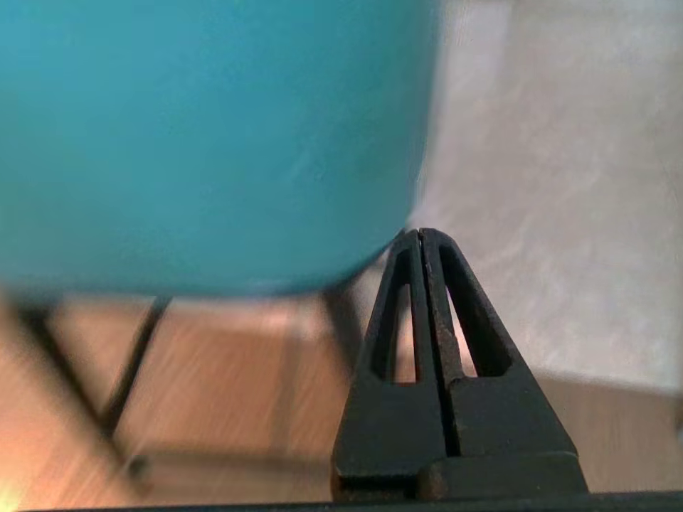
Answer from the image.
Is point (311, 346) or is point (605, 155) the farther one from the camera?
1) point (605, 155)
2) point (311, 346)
1
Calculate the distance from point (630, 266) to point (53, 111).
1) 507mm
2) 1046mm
2
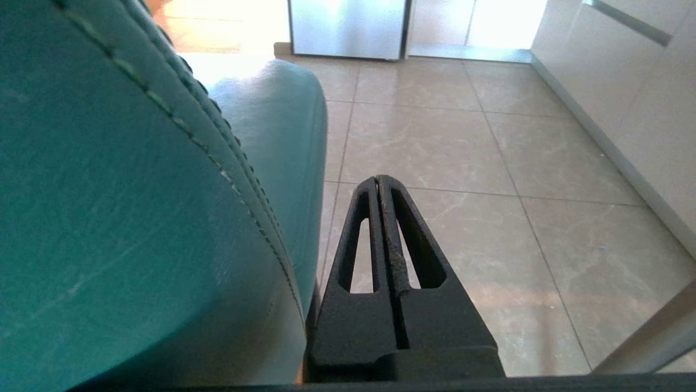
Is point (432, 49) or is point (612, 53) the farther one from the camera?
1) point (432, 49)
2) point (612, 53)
1
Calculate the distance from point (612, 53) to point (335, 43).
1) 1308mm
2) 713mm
1
